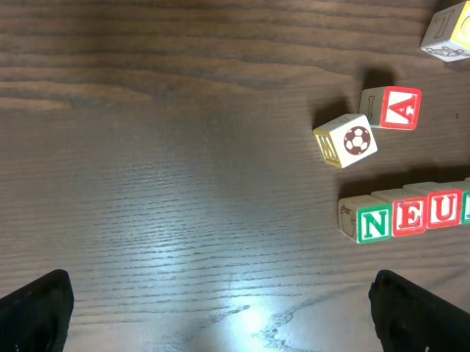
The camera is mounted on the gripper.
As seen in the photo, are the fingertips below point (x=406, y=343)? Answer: no
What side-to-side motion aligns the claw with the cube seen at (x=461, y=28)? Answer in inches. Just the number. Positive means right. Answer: +6.9
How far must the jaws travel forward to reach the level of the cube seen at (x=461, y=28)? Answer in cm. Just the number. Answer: 18.1
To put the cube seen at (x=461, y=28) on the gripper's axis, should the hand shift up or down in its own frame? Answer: up
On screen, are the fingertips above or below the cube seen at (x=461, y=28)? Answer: below
